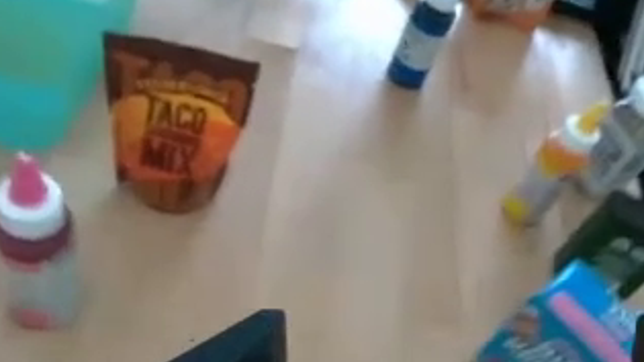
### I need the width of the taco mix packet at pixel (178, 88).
Roughly 7.0 cm

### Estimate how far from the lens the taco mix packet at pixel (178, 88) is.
Roughly 36.0 cm

